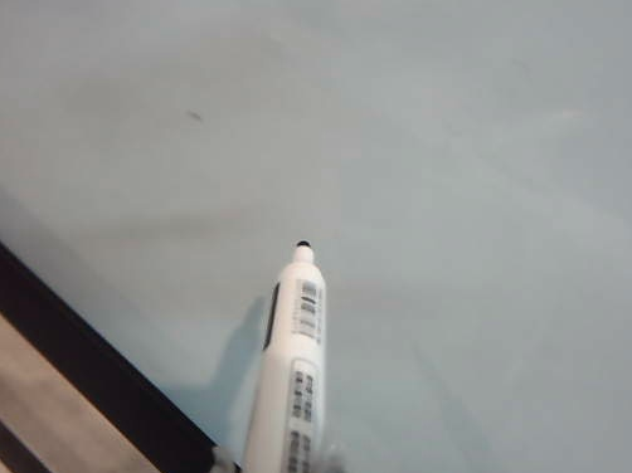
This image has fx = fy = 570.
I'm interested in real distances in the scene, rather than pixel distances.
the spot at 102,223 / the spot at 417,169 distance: 8 in.
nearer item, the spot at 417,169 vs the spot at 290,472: The spot at 290,472.
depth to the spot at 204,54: 12 in.
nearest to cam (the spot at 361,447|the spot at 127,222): The spot at 361,447.
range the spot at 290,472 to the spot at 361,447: 8 in.
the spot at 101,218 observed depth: 13 in.
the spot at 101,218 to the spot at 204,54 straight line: 5 in.
